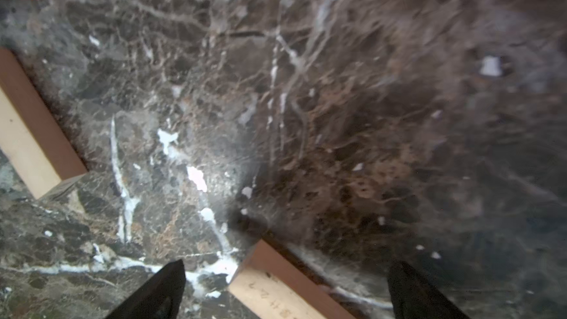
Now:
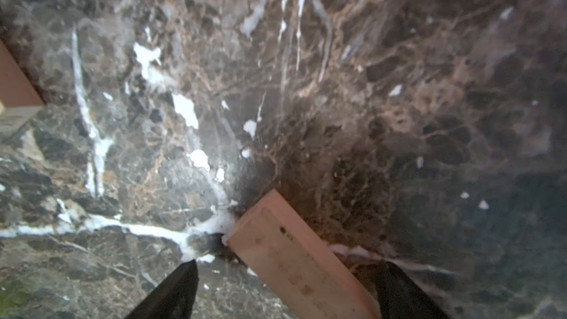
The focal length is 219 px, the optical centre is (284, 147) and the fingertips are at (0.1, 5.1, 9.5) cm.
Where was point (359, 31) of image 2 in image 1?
[327, 124]
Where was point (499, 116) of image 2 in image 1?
[439, 187]
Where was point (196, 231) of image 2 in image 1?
[205, 272]
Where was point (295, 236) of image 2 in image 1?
[279, 279]
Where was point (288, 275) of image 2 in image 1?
[279, 310]
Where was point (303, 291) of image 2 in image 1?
out of view
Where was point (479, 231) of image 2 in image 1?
[435, 276]
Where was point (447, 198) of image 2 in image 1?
[406, 250]
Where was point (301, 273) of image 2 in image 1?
[289, 308]
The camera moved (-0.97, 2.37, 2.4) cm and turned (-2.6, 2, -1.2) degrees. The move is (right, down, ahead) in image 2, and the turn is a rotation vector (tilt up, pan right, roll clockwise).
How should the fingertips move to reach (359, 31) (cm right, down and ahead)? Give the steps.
Match in image 1: (327, 124)
Lens distortion: small
Without the rotation = (327, 124) rotated by (2.6, -2, 1.2) degrees = (320, 115)
Disparity in y = 115 - 31 = 84 px
Pixels from centre = 115 - 147 = -32 px
Depth = (focal length * move down - pixels from centre * move ahead) / disparity = (219 * 2.37 - (-32) * 2.4) / 84 = (519.03 - (-76.8)) / 84 = 595.83 / 84 = 7.1 cm
Right of the camera ~ 2.4 cm
Down from the camera ~ -3.5 cm
Offset = (right, down, depth) - fingertips = (2.4, -3.5, 7.1) - (0.1, 5.1, 9.5) = (2.3, -8.6, -2.4) cm
Would the fingertips close on that exact spot? no
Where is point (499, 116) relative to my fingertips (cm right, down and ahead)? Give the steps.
Match in image 1: (439, 187)
Lens distortion: small
Without the rotation = (439, 187) rotated by (2.6, -2, 1.2) degrees = (426, 179)
Disparity in x = 426 - 499 = -73 px
Pixels from centre = 426 - 284 = 142 px
Depth = (focal length * move right - pixels from centre * move ahead) / disparity = (219 * (-0.97) - 142 * 2.4) / (-73) = (-212.43 - 340.8) / (-73) = -553.23 / (-73) = 7.6 cm
Right of the camera = (x - centre x) * depth / focal length = (499 - 284) * 7.6 / 219 = 7.5 cm
Down from the camera = (y - centre y) * depth / focal length = (116 - 147) * 7.6 / 219 = -1.1 cm
Offset = (right, down, depth) - fingertips = (7.5, -1.1, 7.6) - (0.1, 5.1, 9.5) = (7.4, -6.2, -1.9) cm
Would the fingertips close on that exact spot? no
